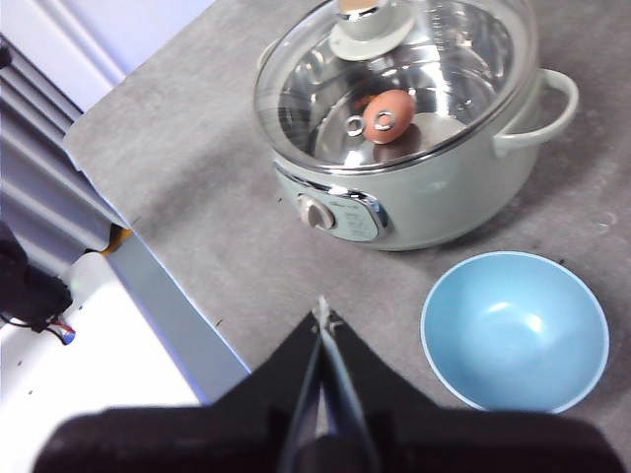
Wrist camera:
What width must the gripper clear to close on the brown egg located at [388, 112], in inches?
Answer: around 1.7 in
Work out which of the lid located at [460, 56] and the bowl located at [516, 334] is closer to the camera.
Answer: the bowl
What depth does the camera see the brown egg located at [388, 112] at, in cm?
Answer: around 41.1 cm
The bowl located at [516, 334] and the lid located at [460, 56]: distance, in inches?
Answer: around 10.1 in
